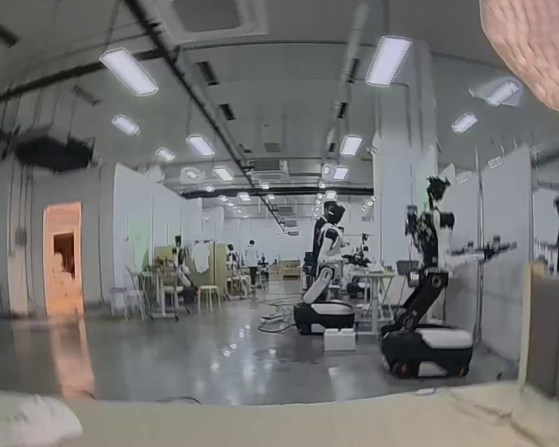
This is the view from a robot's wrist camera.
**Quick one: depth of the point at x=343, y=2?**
4.47 m.

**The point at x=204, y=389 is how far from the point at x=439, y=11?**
5.53 m.

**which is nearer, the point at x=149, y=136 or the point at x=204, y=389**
The point at x=204, y=389.

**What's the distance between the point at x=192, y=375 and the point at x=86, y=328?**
2.53 m.

